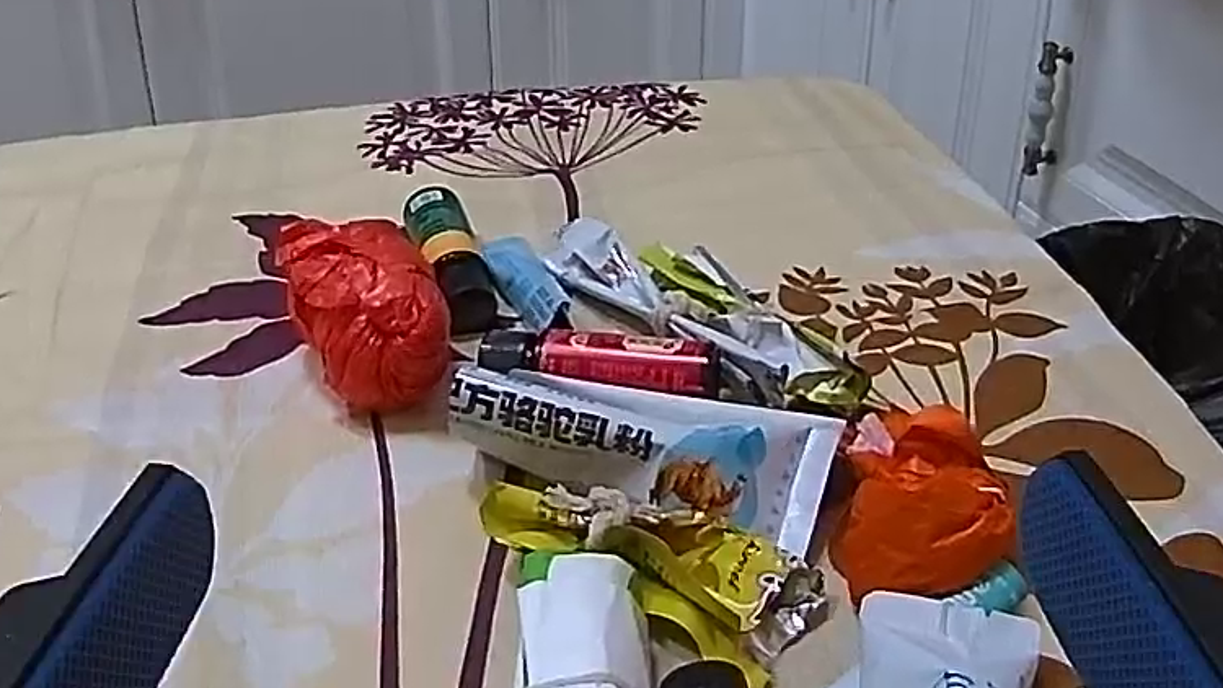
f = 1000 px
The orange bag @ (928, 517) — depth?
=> 0.211 meters
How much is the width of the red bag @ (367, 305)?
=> 0.043 meters
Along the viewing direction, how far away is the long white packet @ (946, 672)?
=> 0.181 meters
